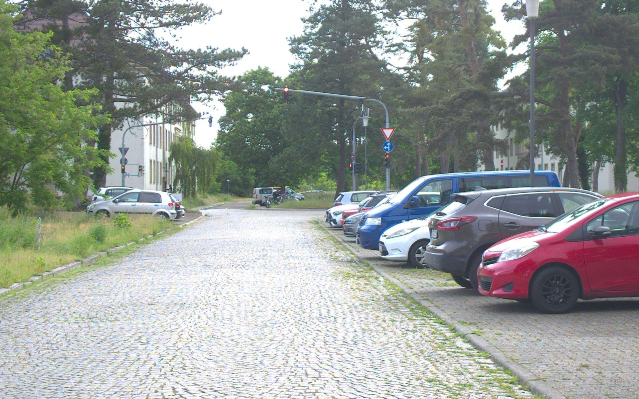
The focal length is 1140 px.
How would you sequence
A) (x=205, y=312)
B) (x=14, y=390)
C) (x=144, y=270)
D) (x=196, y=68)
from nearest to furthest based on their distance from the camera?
(x=14, y=390)
(x=205, y=312)
(x=144, y=270)
(x=196, y=68)

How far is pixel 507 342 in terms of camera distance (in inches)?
458

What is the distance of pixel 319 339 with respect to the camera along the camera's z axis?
11620 millimetres

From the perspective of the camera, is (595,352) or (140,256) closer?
(595,352)

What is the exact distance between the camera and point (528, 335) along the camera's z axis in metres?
12.3

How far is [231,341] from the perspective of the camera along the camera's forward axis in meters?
11.3

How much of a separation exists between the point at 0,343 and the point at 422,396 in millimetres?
4883

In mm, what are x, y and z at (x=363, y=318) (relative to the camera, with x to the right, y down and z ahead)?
(558, 1464, 13626)

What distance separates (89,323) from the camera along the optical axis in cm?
1318

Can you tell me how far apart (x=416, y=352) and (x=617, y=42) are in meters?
41.1

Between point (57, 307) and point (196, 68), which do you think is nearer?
point (57, 307)

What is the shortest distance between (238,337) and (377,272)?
1079cm

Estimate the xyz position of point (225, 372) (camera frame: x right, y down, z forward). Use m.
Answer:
(-0.75, 1.45, 9.39)

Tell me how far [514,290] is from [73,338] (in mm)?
5565

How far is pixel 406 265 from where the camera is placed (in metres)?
23.9

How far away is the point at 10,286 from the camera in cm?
1758

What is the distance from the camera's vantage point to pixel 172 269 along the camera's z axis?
71.5 ft

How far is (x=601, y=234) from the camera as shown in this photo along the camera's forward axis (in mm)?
14011

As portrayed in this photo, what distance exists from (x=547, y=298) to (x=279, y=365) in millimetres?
5356

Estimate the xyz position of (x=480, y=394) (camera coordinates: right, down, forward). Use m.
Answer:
(1.27, 1.54, 8.87)

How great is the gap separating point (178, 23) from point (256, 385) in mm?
62326

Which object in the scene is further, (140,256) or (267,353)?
(140,256)

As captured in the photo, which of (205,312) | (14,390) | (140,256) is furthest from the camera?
(140,256)
